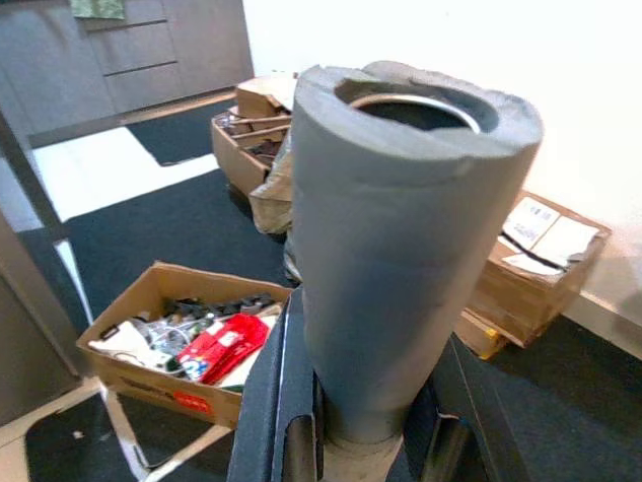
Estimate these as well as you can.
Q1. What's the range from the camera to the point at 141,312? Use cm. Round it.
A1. 113 cm.

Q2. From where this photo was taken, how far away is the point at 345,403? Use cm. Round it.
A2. 7 cm.

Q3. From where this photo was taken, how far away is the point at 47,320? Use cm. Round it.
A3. 94 cm.

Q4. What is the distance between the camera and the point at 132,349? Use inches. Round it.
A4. 39 in.

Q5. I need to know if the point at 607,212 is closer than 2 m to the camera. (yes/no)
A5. Yes.

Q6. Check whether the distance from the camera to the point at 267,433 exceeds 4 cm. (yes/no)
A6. Yes.

